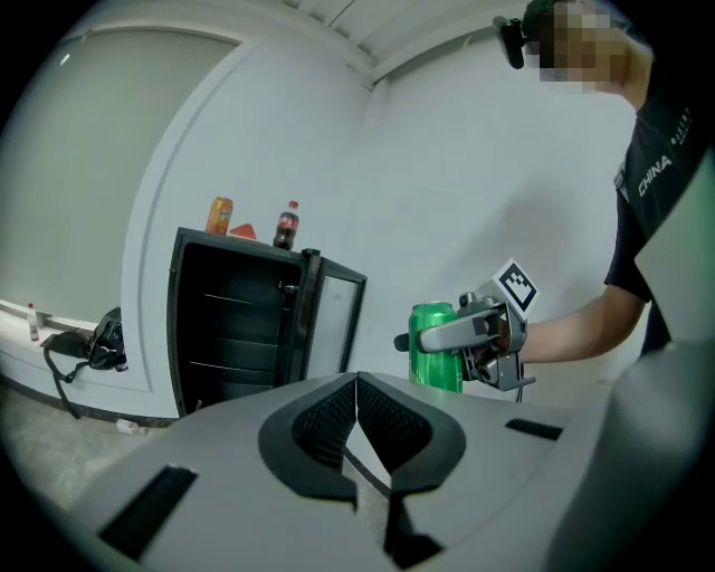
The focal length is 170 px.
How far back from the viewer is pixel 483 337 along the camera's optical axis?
0.148 metres

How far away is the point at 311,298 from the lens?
1.391ft

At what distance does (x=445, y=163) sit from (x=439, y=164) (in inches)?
0.99

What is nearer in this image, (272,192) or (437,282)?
(437,282)

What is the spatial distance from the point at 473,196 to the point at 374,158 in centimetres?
68.3

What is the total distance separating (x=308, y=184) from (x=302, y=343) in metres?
0.811

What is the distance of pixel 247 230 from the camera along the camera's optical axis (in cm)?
48.3

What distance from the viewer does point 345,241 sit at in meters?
0.951

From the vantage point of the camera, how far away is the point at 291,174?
75.7 centimetres

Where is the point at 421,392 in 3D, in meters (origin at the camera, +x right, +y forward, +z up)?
(0.032, 0.074, -0.054)

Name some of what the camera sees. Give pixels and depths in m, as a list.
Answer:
- orange bottle (220, 216): 0.386 m
- dark cola bottle (287, 225): 0.469 m

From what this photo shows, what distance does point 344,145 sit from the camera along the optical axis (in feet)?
2.963

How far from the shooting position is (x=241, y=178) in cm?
62.9

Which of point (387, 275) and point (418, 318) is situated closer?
point (418, 318)

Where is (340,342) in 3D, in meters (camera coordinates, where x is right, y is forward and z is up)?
(-0.087, 0.752, -0.259)

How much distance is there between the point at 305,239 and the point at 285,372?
634 millimetres

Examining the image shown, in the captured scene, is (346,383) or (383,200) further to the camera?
(383,200)

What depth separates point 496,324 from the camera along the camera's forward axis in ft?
0.540
